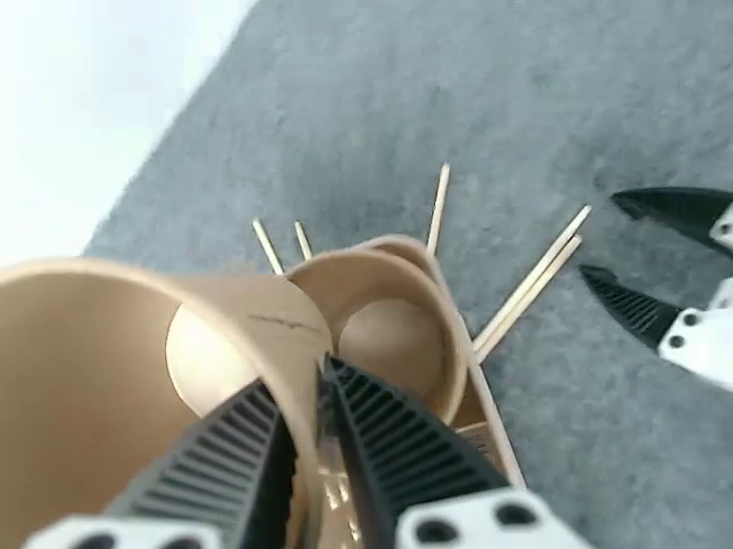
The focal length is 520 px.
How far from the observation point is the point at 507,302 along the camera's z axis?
31.6 cm

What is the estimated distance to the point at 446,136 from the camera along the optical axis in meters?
0.357

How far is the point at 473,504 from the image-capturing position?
76 mm

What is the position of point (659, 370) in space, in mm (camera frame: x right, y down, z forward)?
(166, 55, 285)

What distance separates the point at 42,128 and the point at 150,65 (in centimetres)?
9.1

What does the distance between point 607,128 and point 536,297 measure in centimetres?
11.4

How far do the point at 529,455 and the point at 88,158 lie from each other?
0.371m

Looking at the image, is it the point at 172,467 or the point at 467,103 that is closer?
the point at 172,467

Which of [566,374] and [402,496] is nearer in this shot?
[402,496]

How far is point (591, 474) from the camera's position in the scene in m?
0.283

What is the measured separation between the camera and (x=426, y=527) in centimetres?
7.4

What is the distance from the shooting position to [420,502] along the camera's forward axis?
0.083m

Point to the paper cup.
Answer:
(103,366)

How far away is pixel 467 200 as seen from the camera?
341 mm

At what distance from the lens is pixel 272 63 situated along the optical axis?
420 millimetres

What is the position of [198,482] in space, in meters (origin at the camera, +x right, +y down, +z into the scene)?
(-0.025, 0.035, 0.086)

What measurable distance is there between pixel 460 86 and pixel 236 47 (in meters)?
0.194
